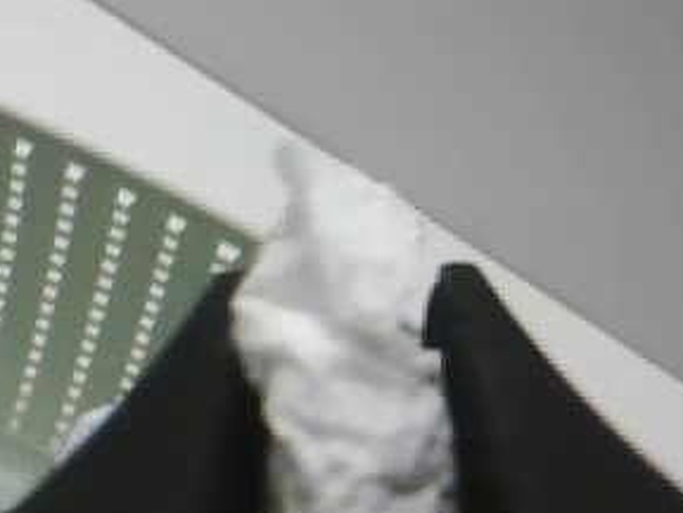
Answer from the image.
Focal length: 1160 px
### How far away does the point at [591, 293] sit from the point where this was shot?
38.2cm from the camera.

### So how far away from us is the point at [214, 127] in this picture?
It's roughly 41.3cm from the lens.

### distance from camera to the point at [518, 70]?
I'd estimate 34.4cm.

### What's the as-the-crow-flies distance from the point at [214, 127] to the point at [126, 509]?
roughly 34.0cm

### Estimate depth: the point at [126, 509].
The depth is 8.0cm.

